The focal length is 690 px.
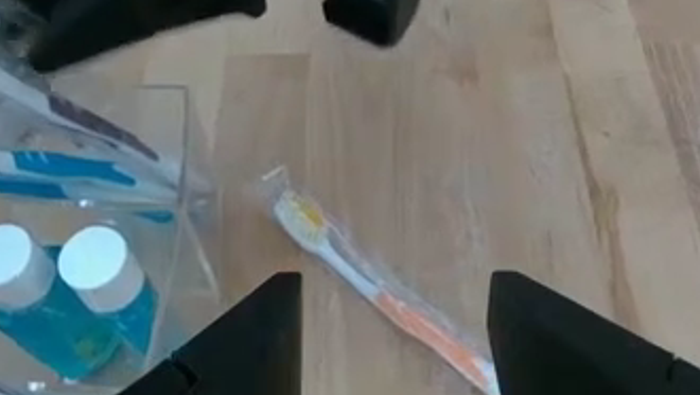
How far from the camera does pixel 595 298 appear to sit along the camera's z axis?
0.298 m

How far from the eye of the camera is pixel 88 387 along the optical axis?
281 mm

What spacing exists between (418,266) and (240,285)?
0.261 ft

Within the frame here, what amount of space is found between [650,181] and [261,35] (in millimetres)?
217

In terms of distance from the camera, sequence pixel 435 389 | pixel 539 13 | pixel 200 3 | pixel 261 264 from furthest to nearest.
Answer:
pixel 539 13 → pixel 261 264 → pixel 435 389 → pixel 200 3

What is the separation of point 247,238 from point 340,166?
58mm

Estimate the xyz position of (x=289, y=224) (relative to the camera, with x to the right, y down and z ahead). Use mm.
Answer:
(-28, 12, 317)

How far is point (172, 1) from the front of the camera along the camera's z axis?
20.2 centimetres

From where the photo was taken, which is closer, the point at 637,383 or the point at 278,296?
the point at 637,383

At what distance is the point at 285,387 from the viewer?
88 mm

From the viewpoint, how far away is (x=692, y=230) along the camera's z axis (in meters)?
0.314

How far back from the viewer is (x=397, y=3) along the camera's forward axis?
0.206 metres

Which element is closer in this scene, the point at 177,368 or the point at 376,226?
the point at 177,368

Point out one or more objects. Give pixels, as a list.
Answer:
- cup (185, 190)

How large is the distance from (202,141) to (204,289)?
0.272ft

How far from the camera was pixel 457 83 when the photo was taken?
363 millimetres

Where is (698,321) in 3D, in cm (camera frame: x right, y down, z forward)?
(14.5, 5.1, 29.1)

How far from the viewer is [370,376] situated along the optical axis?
11.13 inches
